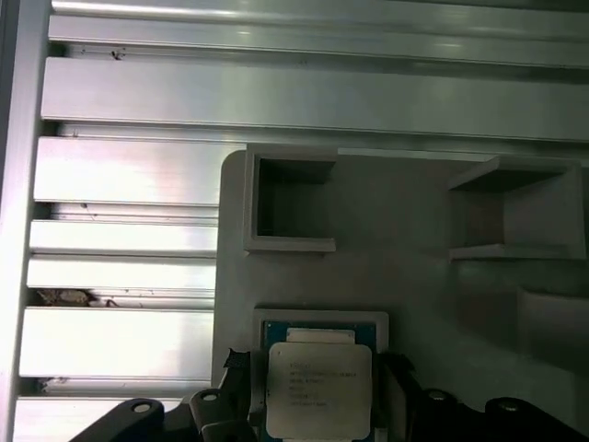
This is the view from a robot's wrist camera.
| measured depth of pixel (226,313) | 16.2 centimeters |
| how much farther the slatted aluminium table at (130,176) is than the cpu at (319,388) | 2.4 centimeters |
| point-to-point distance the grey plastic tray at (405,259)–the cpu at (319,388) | 6.8 centimeters |
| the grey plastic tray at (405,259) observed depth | 16.8 centimeters |
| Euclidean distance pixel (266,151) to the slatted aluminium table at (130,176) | 7.8 centimeters |
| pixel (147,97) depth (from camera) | 17.6 centimeters |
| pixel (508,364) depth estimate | 16.7 centimeters |
